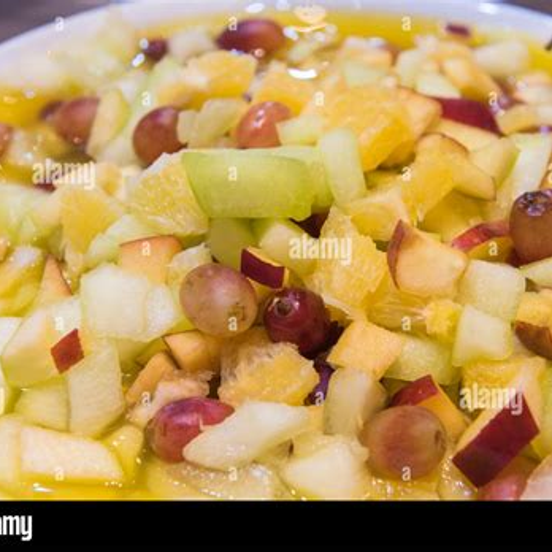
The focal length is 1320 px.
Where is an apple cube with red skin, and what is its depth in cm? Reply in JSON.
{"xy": [502, 430], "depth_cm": 32.9}
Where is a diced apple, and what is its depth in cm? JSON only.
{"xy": [246, 435], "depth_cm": 33.1}
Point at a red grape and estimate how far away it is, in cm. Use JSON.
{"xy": [183, 424], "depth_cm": 33.1}
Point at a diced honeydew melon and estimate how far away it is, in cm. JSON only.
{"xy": [249, 184], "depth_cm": 36.6}
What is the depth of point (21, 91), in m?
0.480
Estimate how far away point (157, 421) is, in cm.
33.5
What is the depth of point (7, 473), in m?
0.335
